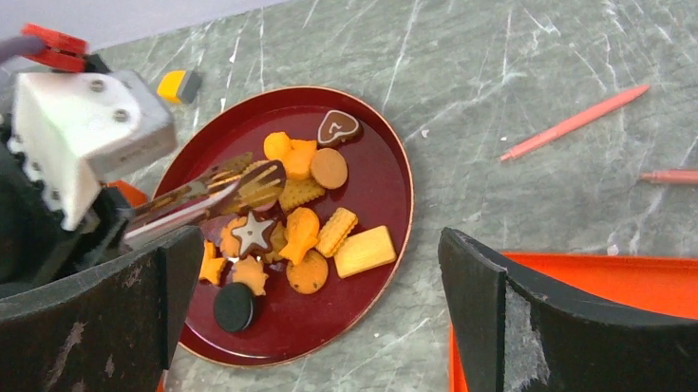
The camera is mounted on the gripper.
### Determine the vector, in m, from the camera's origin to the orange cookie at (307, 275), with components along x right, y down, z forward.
[-0.027, 0.084, 0.386]

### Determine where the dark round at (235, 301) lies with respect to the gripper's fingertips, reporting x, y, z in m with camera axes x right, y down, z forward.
[-0.089, 0.089, 0.236]

